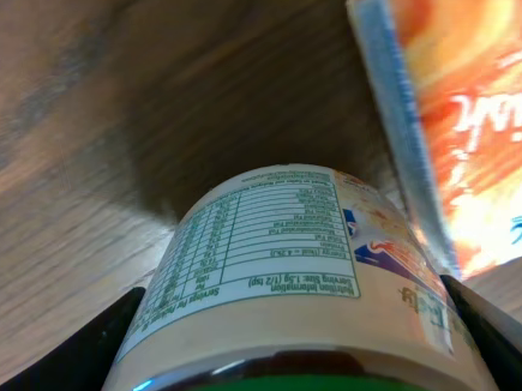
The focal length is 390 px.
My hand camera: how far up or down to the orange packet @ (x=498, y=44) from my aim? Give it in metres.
Up: 0.060 meters
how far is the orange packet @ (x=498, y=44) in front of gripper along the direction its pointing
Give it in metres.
0.031 meters
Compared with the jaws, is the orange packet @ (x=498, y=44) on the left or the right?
Right
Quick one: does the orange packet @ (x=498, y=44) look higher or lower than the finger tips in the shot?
Higher
